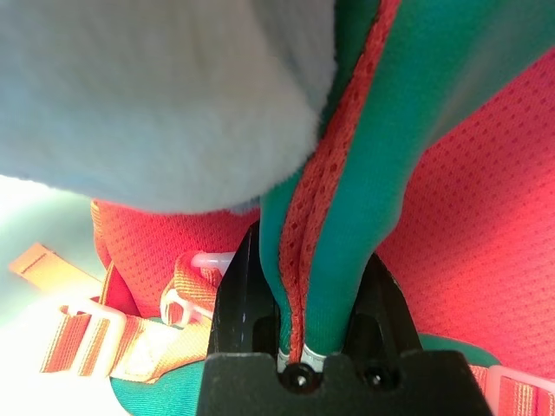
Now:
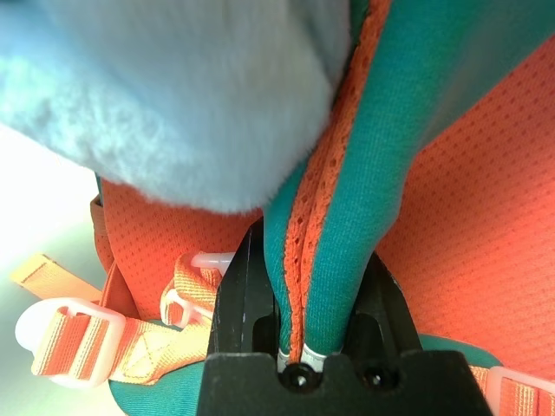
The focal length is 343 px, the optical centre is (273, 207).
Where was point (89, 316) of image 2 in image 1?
[90, 315]
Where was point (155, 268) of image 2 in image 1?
[156, 267]
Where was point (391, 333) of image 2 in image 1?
on the gripper
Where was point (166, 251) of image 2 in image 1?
[167, 250]
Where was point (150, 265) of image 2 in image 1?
[151, 264]
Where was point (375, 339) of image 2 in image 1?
on the gripper
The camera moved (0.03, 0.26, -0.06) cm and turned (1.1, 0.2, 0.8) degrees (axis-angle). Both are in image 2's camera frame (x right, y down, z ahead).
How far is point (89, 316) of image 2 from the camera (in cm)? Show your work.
In image 1: (90, 315)
Lens distortion: small
With the camera's turn undone = (90, 315) rotated by (-1.1, -0.2, -0.8) degrees = (89, 325)
Shift in y = 325 - 316 = 9 px, too small to triangulate
Estimated depth ≈ 11.6 cm
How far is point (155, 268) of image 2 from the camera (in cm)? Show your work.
In image 1: (156, 267)
Lens distortion: small
With the camera's turn undone = (156, 267) rotated by (-1.1, -0.2, -0.8) degrees = (155, 276)
Shift in y = 276 - 268 = 8 px, too small to triangulate
Estimated depth ≈ 13.2 cm
